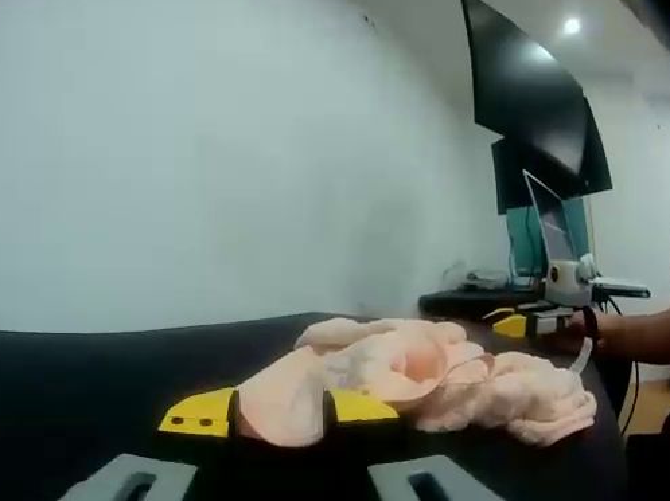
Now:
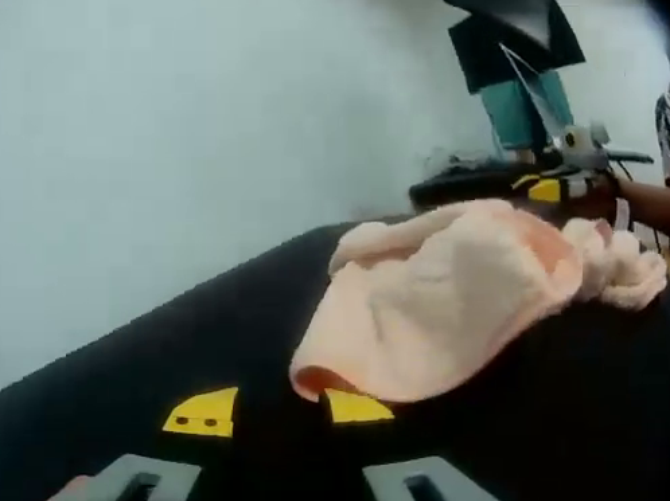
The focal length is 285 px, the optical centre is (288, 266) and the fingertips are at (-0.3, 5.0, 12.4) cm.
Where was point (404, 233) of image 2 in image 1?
[349, 332]
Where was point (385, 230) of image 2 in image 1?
[342, 326]
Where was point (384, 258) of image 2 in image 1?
[330, 349]
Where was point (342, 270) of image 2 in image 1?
[298, 350]
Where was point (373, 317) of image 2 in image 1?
[296, 390]
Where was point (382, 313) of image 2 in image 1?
[304, 385]
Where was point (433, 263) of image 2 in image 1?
[348, 357]
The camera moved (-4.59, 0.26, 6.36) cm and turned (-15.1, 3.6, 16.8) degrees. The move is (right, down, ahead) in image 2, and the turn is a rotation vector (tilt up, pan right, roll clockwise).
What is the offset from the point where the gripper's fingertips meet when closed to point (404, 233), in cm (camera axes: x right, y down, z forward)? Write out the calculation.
In image 1: (349, 332)
Lens distortion: small
With the camera's turn undone = (349, 332) rotated by (15.1, -3.6, -16.8) degrees = (335, 239)
Shift in x = 335 - 404 = -69 px
Pixels from centre = 335 - 288 = 47 px
Depth = (focal length * move right - pixels from centre * move ahead) / shift = (285 * (-4.59) - 47 * 6.36) / (-69) = (-1308.15 - 298.92) / (-69) = -1607.07 / (-69) = 23.3 cm
Right of the camera ~ 10.1 cm
Down from the camera ~ -2.9 cm
From the fingertips = (right, down, depth) - fingertips = (10.1, -2.9, 23.3) - (-0.3, 5.0, 12.4) = (10.4, -7.9, 10.9) cm
Between the fingers? no
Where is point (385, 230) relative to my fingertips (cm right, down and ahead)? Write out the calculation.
In image 1: (342, 326)
Lens distortion: small
With the camera's turn undone = (342, 326) rotated by (15.1, -3.6, -16.8) degrees = (327, 236)
Shift in x = 327 - 385 = -58 px
Pixels from centre = 327 - 288 = 39 px
Depth = (focal length * move right - pixels from centre * move ahead) / shift = (285 * (-4.59) - 39 * 6.36) / (-58) = (-1308.15 - 248.04) / (-58) = -1556.19 / (-58) = 26.8 cm
Right of the camera ~ 9.6 cm
Down from the camera ~ -3.6 cm
From the fingertips = (right, down, depth) - fingertips = (9.6, -3.6, 26.8) - (-0.3, 5.0, 12.4) = (9.9, -8.6, 14.4) cm
Between the fingers? no
